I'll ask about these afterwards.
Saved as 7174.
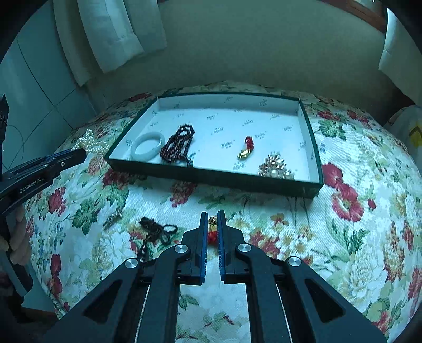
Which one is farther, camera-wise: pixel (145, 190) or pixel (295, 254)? pixel (145, 190)
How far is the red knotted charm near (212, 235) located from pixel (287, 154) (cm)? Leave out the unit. 16
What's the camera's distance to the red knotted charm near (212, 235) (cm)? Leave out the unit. 17
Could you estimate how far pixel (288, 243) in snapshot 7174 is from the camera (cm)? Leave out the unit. 16
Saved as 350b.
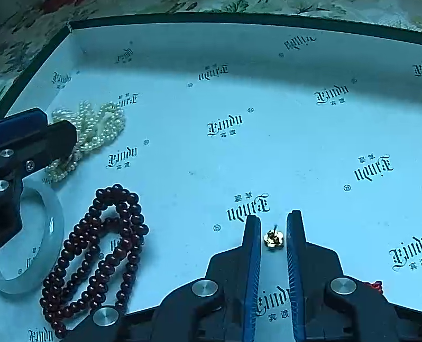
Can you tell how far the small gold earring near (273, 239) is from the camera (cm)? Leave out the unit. 13
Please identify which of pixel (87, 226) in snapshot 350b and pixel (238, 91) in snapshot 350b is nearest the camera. pixel (87, 226) in snapshot 350b
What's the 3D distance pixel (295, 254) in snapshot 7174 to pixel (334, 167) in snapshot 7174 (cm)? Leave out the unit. 15
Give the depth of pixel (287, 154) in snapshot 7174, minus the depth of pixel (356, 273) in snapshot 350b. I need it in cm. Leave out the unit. 11
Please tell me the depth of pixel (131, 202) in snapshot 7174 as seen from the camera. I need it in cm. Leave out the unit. 22
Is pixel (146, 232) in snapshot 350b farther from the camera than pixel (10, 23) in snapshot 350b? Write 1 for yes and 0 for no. 0
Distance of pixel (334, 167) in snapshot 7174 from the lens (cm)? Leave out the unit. 20
